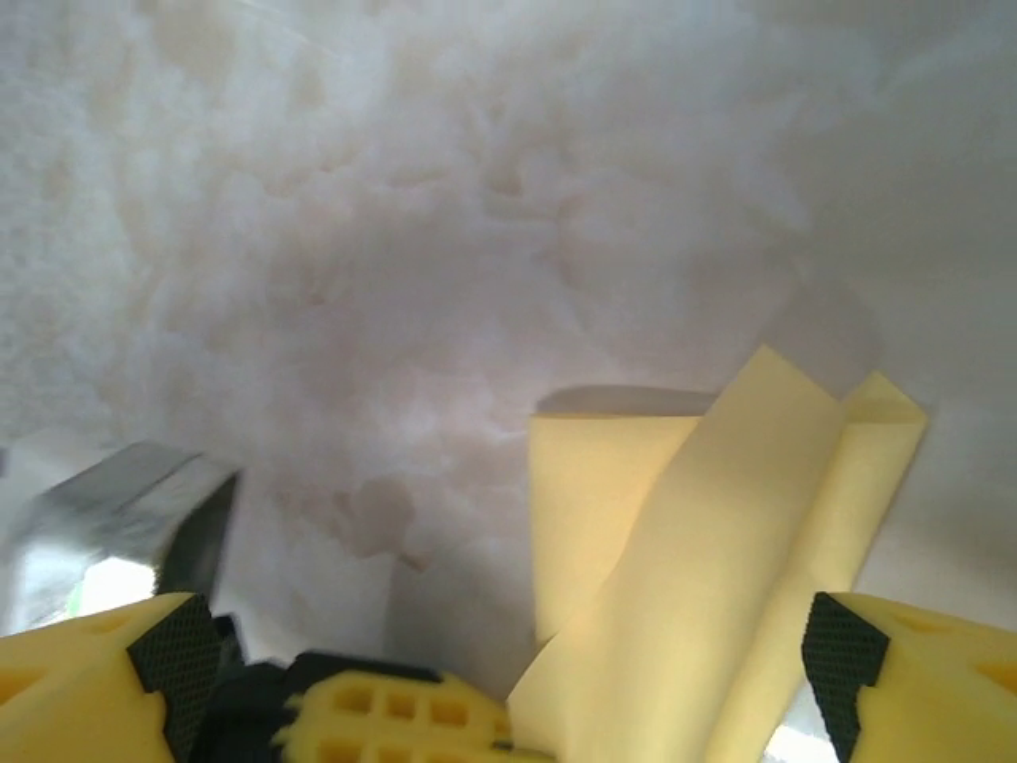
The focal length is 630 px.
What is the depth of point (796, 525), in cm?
11.7
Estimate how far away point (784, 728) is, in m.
0.123
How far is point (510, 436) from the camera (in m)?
0.163
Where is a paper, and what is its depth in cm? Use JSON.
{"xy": [690, 536], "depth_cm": 12.5}
